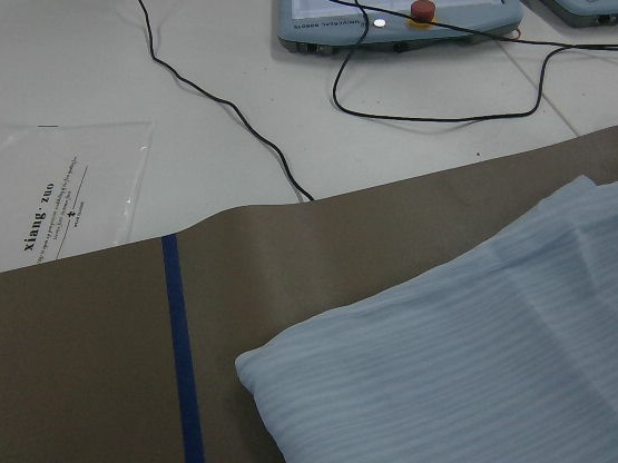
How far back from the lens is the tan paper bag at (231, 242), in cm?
no tan paper bag in this image
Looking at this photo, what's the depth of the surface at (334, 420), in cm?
about 25.7 cm
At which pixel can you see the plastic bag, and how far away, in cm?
(40, 197), 51.6 cm
